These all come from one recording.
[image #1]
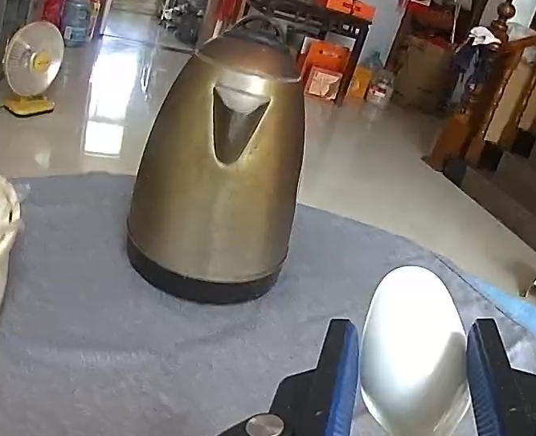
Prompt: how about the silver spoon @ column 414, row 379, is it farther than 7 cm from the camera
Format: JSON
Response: {"answer": true}

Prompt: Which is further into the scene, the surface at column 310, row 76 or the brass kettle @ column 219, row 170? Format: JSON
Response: {"answer": "surface at column 310, row 76"}

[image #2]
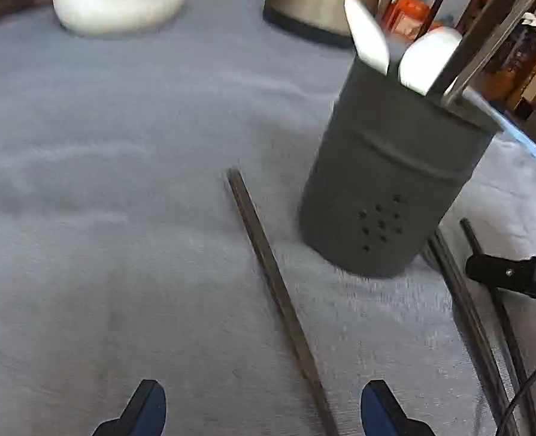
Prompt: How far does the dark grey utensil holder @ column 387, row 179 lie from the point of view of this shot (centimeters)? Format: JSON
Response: {"answer_cm": 15}

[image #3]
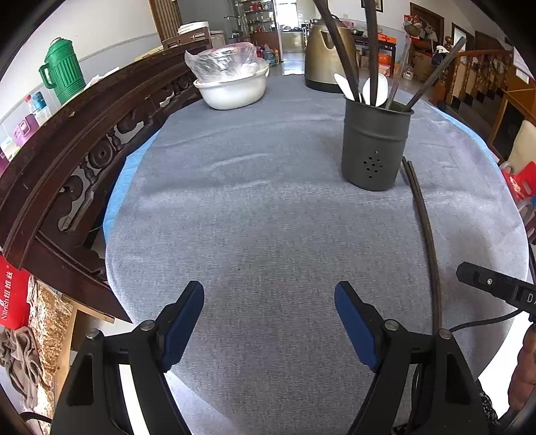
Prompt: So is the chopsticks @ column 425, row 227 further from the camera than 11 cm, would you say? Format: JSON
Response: {"answer": true}

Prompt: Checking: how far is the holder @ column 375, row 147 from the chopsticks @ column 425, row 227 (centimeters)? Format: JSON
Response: {"answer_cm": 11}

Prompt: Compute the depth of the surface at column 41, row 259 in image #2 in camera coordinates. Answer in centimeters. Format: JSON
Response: {"answer_cm": 15}

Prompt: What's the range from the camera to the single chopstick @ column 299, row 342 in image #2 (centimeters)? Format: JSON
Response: {"answer_cm": 15}

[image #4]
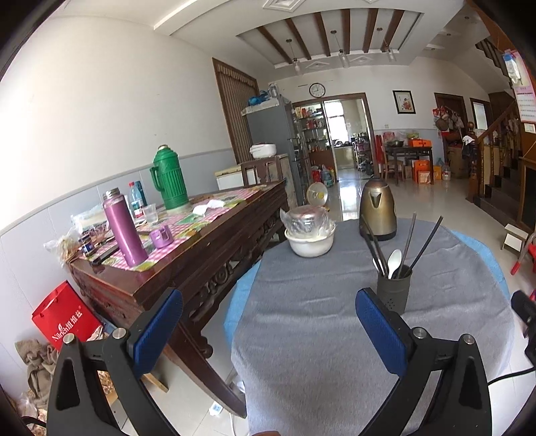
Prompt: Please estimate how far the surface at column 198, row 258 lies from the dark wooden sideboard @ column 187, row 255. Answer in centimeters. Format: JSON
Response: {"answer_cm": 5}

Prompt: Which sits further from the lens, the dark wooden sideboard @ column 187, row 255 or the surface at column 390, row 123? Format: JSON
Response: {"answer": "surface at column 390, row 123"}

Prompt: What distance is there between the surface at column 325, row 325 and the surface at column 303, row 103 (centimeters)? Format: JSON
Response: {"answer_cm": 466}

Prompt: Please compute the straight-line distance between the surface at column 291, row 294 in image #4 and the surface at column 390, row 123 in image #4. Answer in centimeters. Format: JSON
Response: {"answer_cm": 464}

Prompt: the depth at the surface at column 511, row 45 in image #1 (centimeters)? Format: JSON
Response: {"answer_cm": 267}

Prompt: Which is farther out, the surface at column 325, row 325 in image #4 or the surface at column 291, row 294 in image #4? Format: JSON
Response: {"answer": "surface at column 291, row 294 in image #4"}

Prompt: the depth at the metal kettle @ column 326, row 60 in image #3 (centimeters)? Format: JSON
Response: {"answer_cm": 35}

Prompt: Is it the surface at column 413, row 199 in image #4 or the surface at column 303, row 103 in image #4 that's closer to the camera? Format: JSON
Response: {"answer": "surface at column 413, row 199 in image #4"}

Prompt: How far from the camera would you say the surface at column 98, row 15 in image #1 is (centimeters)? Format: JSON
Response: {"answer_cm": 375}

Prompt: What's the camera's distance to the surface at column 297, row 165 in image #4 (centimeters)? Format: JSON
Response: {"answer_cm": 291}

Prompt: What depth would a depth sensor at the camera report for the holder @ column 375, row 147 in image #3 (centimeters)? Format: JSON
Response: {"answer_cm": 17}

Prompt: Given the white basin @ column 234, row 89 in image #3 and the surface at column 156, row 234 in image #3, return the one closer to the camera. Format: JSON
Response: {"answer": "surface at column 156, row 234 in image #3"}

